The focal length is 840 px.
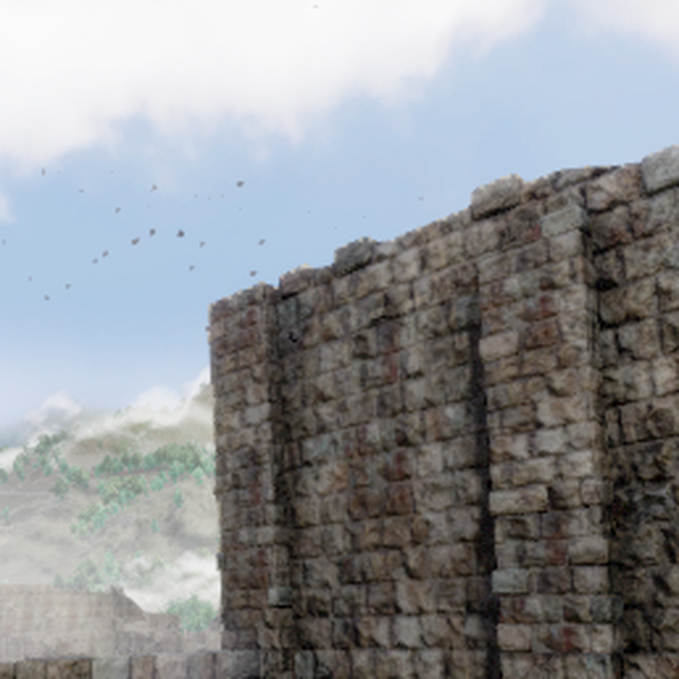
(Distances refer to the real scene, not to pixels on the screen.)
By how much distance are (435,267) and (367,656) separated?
564cm

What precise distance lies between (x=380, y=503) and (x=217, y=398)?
3.68 meters

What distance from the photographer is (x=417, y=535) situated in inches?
469

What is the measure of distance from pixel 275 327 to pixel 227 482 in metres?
2.68

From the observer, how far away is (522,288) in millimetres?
11432

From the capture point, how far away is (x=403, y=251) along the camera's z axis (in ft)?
43.3

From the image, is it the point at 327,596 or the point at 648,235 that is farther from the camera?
the point at 327,596

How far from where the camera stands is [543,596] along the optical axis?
33.6 ft

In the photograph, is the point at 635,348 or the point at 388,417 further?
the point at 388,417

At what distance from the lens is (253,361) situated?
14126 millimetres

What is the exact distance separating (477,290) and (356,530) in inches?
147

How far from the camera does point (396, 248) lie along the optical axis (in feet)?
43.6

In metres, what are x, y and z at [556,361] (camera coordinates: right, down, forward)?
(2.50, 0.38, 10.91)

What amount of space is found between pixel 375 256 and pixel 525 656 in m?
6.22

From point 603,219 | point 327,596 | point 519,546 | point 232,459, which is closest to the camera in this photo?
point 519,546

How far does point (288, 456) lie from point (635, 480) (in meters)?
5.34

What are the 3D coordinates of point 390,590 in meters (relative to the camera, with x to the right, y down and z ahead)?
(0.73, 3.62, 11.97)

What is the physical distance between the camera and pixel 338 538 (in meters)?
12.7

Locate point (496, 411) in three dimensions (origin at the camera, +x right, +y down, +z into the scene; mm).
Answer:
(1896, 1002, 11216)

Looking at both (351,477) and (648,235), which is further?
(351,477)

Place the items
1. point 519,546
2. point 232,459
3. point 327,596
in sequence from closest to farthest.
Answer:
1. point 519,546
2. point 327,596
3. point 232,459

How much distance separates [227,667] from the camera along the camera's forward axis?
468 inches

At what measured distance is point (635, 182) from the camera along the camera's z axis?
1136 cm
